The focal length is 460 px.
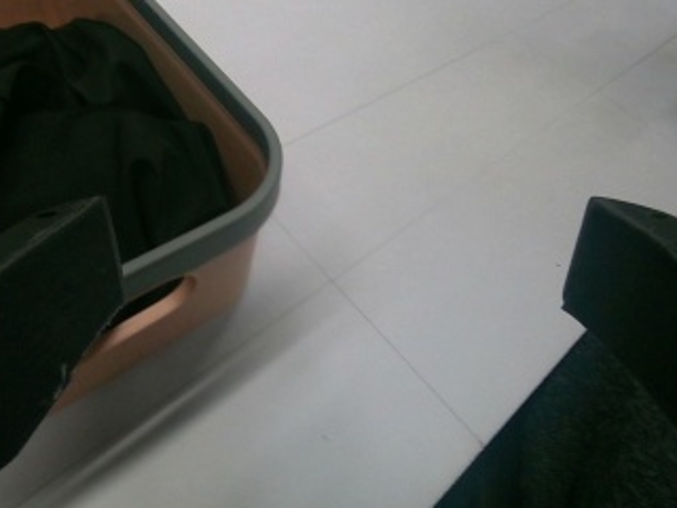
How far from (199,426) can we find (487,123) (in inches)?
11.08

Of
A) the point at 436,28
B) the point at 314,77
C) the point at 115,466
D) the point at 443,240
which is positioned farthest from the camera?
the point at 436,28

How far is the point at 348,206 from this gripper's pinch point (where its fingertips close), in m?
0.170

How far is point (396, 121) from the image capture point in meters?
0.325

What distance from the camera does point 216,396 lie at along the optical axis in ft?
0.666

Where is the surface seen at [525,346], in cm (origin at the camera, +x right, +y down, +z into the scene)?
(9.8, 4.9, 24.9)

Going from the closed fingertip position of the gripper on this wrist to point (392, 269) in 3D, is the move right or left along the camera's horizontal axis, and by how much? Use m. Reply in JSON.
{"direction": "right", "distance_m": 0.032}

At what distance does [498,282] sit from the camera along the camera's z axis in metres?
0.267

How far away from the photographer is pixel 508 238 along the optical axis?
287 mm

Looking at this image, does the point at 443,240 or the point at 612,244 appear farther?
the point at 443,240

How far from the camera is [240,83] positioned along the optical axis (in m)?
0.317

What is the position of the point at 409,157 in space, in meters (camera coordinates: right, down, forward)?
(0.046, -0.064, 0.308)

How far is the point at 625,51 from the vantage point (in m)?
0.435

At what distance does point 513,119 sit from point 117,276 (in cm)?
33.4

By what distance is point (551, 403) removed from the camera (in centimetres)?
24.0

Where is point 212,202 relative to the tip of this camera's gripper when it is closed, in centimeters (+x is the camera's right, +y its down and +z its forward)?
(-5.1, -1.7, 8.4)

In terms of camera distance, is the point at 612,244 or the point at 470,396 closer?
the point at 612,244

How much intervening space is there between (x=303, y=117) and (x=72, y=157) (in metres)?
0.159

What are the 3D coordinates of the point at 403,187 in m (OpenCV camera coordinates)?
(0.040, -0.042, 0.293)

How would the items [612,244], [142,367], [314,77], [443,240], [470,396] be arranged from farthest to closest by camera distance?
[314,77]
[443,240]
[470,396]
[142,367]
[612,244]

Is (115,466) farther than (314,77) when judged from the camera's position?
No

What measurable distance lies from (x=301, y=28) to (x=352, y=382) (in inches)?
11.12

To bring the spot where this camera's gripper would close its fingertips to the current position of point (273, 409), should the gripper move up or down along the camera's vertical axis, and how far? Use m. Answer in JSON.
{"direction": "down", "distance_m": 0.075}

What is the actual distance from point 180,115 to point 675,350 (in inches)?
8.30

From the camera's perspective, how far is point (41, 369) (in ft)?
0.217

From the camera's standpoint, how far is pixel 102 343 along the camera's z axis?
0.509 feet

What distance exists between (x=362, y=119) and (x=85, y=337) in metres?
0.272
